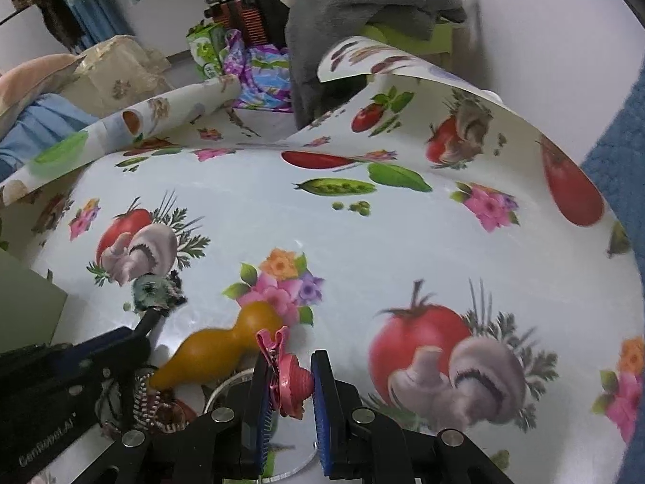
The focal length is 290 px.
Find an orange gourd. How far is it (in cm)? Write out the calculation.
Pixel: (207, 356)
Edges: (203, 329), (228, 375)
Size in the image = √((228 - 203)² + (375 - 329)²) = 52 px
Real size ≈ 2.7 cm
Depth = focal length · real size / size in the image = 290 · 2.7 / 52 = 15.1 cm
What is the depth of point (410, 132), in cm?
31.1
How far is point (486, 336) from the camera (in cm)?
14.1
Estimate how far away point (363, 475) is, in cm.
6.6
